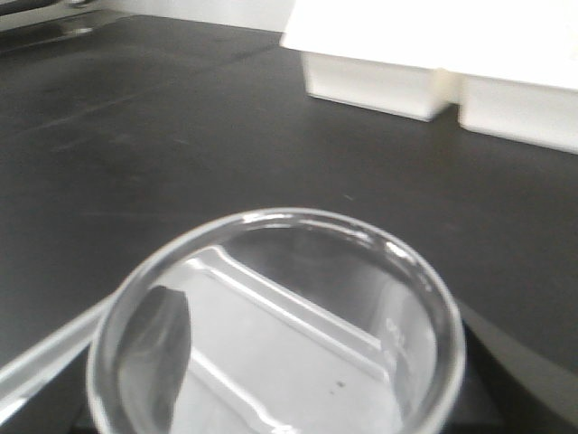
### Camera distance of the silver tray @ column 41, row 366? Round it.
Roughly 19 centimetres.

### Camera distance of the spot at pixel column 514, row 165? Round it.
Roughly 32 centimetres.

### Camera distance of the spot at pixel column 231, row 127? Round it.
Roughly 42 centimetres.

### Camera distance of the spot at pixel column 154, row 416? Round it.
Roughly 9 centimetres.

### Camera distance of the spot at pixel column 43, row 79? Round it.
Roughly 59 centimetres.

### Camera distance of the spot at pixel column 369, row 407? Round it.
Roughly 18 centimetres.

